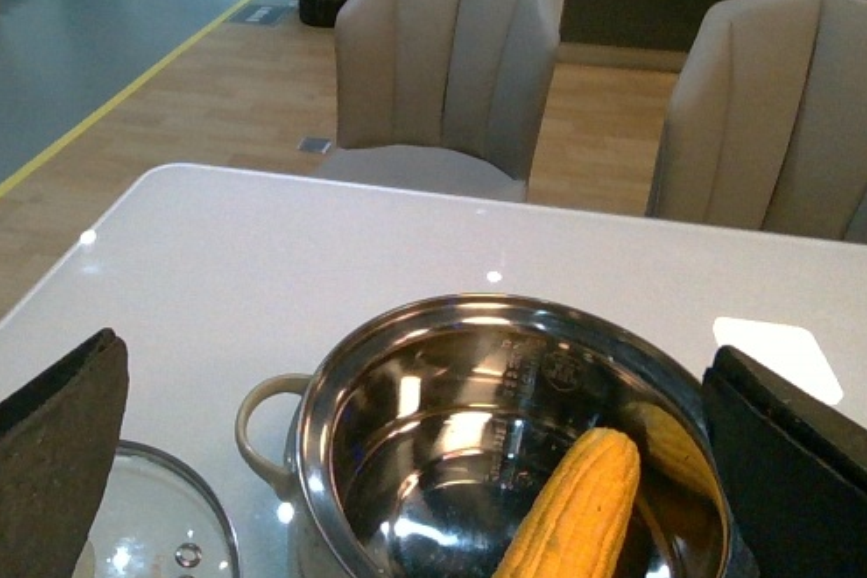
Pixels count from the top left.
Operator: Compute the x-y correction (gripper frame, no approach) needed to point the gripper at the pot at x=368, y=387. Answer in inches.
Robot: The sideways and vertical offset from the gripper's axis to the pot at x=368, y=387 is 0.1 inches to the right and 9.1 inches down.
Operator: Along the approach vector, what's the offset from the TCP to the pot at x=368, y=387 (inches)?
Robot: The remaining forward travel before the fingers are even with the pot at x=368, y=387 is 9.2 inches.
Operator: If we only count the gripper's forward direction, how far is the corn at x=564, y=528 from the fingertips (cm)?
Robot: The forward distance from the fingertips along the gripper's pointing direction to the corn at x=564, y=528 is 13.7 centimeters.
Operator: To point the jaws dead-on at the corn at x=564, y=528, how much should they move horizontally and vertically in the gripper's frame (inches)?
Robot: To center the corn at x=564, y=528 on the tool axis, the gripper moves 3.7 inches to the right and 9.0 inches down.
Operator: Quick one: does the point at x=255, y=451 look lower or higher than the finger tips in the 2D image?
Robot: In the 2D image, the point at x=255, y=451 appears lower than the finger tips.
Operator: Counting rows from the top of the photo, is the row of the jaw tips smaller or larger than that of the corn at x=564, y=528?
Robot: The row number is smaller for the jaw tips.
